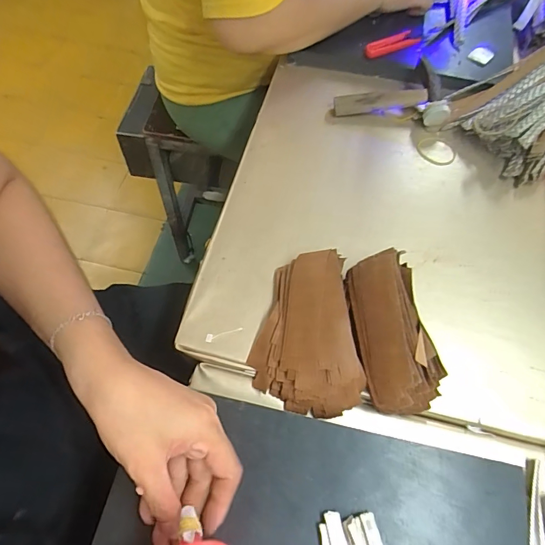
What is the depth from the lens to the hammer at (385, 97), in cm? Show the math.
Opposite edges: (333, 116), (434, 71)
Actual span across the view ≈ 14.2 cm
Apparent span = sqrt((434 - 333)^2 + (116 - 71)^2) = 111 px
Focal length ≈ 400 px
Distance = focal length * actual span / apparent span = 400 * 14.2 / 111 = 51.2 cm
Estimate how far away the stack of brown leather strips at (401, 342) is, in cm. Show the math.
Opposite edges: (365, 258), (419, 413)
Actual span across the view ≈ 14.4 cm
Apparent span = sqrt((419 - 365)^2 + (413 - 258)^2) = 164 px
Distance = focal length * actual span / apparent span = 400 * 14.4 / 164 = 35.1 cm
